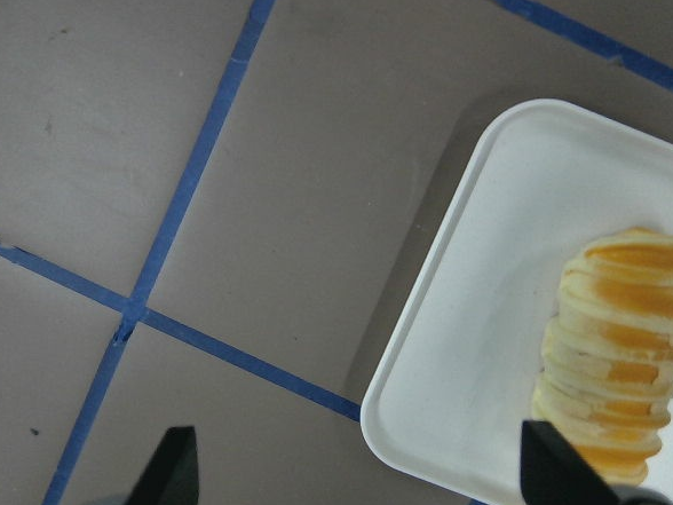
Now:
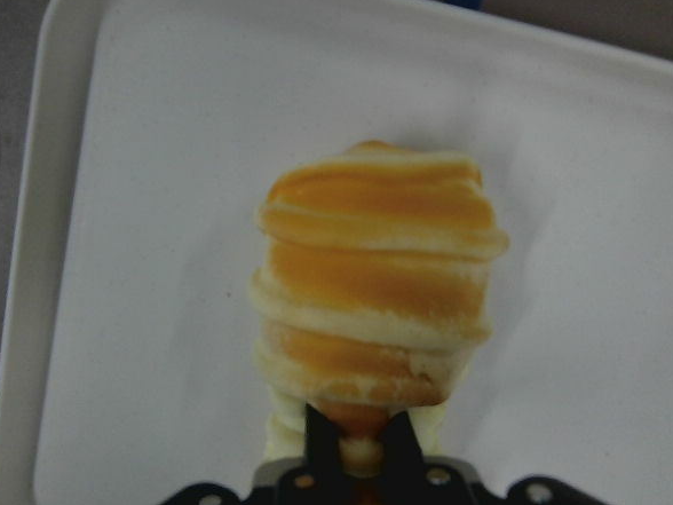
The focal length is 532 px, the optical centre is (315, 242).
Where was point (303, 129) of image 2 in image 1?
[600, 206]
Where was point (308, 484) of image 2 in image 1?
on the gripper
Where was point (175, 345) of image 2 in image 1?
[495, 319]
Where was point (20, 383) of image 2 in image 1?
[398, 332]
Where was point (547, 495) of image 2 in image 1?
on the gripper
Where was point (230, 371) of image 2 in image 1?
[524, 338]
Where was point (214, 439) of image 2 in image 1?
[504, 377]
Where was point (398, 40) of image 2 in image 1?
[663, 166]
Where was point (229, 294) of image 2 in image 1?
[534, 293]
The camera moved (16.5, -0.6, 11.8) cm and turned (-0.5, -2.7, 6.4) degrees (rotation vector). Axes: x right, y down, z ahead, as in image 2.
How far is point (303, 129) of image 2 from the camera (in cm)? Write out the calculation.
Same point in image 1: (600, 206)
Lens distortion: small
With the camera's turn undone = (600, 206) rotated by (0.5, 2.7, -6.4) degrees = (627, 166)
Shift in x = 627 - 303 = 324 px
Pixels from centre = 627 - 315 = 312 px
Depth = (focal length * move right - pixels from centre * move ahead) / shift = (532 * 16.5 - 312 * 11.8) / 324 = (8778 - 3681.6) / 324 = 5096.4 / 324 = 15.7 cm
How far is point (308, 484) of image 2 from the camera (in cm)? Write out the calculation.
Same point in image 1: it moves with the camera, so can't triangulate
Estimated depth ≈ 11.1 cm
